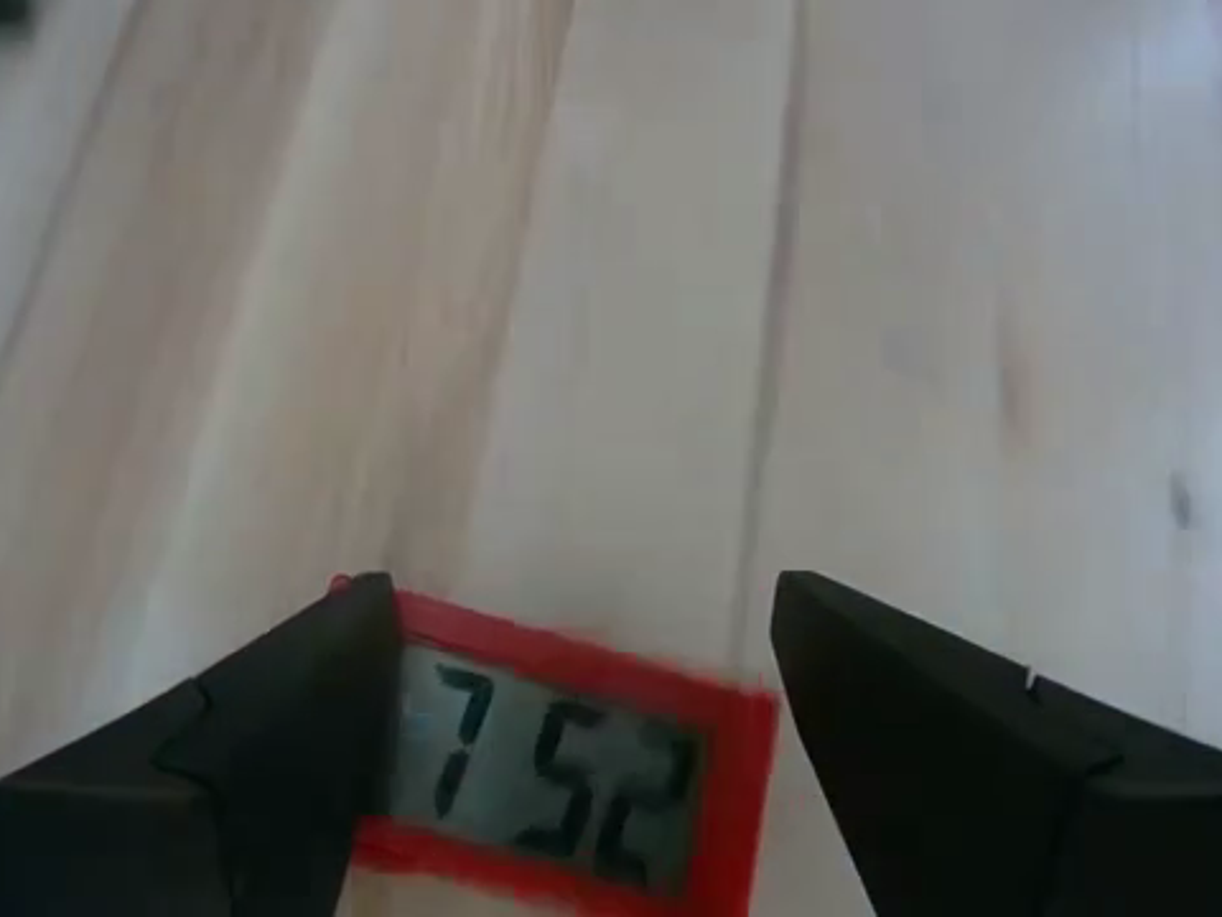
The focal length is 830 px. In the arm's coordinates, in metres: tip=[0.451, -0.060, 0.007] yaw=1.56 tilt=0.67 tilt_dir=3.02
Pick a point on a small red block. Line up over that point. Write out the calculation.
Small red block: pixel (566, 770)
Going straight down, the gripper lands at: (578, 625)
Error right in the picture ≈ -0.004 m
Error up in the picture ≈ -0.020 m
Picture right, in the arm's axes = (cos(yaw), sin(yaw)) = (cos(1.56), sin(1.56)) = (0.011, 1.000)
Picture up, in the arm's axes = (-sin(yaw), cos(yaw)) = (-1.000, 0.011)
Move = error right × picture right + error up × picture up = -0.004 × (0.011, 1.000) + (-0.020) × (-1.000, 0.011) = (0.020, -0.004) m
New position = tip + move = (0.451, -0.060) + (0.020, -0.004) = (0.471, -0.064) m
Length of the move = √(0.020² + (-0.004)²) = 0.02040 m
Lined up before the move (within 0.02 m)? 0.02040 ≥ 0.02, so no
